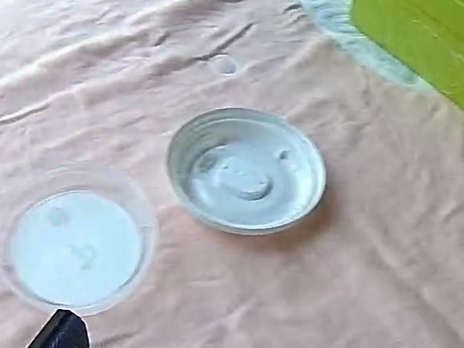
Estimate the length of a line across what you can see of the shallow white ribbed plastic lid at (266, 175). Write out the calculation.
Physical span ≈ 9.6 cm
Opposite edges: (168, 158), (325, 186)
Span in the image = √((325 − 168)² + (186 − 158)²) = 159 px
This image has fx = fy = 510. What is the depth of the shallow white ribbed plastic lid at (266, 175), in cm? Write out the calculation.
Distance from the camera = focal length × physical span / span in the image = 510 × 9.6 / 159 = 30.8 cm
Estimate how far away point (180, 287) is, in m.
0.261
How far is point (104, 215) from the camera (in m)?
0.280
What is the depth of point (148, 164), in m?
0.311
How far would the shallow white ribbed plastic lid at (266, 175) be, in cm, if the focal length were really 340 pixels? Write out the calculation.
Distance from the camera = focal length × physical span / span in the image = 340 × 9.6 / 159 = 20.5 cm
